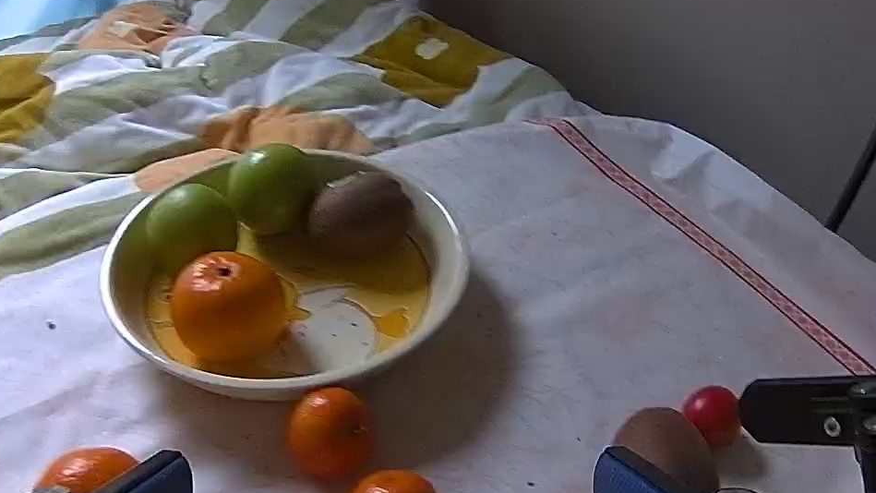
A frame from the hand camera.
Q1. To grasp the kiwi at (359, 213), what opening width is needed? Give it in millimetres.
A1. The breadth of the kiwi at (359, 213) is about 62 mm.

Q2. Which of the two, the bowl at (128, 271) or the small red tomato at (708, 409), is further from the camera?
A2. Looking at the bowl at (128, 271) and the small red tomato at (708, 409), the one further back is the bowl.

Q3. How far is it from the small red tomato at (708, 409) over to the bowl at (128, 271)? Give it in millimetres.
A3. The estimated distance from the bowl at (128, 271) to the small red tomato at (708, 409) is 315 mm.

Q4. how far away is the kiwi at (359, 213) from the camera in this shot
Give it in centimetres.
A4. Seen from the camera, the kiwi at (359, 213) lies at a depth of 38.3 cm.

